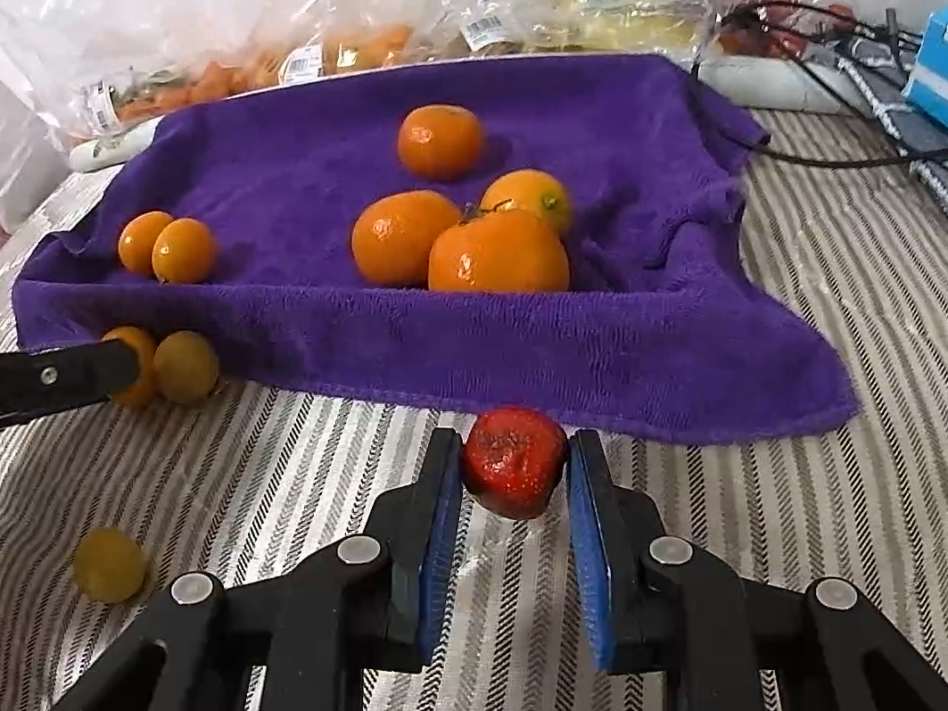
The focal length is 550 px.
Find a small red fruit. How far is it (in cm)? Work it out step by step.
Location: (515, 446)
Edge pixels: (489, 509), (536, 411)
Size in the image = sqrt((536 - 489)^2 + (509 - 411)^2) = 109 px
True size ≈ 2.3 cm
Distance = focal length * true size / size in the image = 550 * 2.3 / 109 = 11.6 cm
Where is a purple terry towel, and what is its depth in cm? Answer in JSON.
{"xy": [664, 345], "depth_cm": 13.9}
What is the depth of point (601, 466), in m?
0.103
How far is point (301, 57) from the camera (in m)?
0.399
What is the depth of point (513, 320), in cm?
14.7
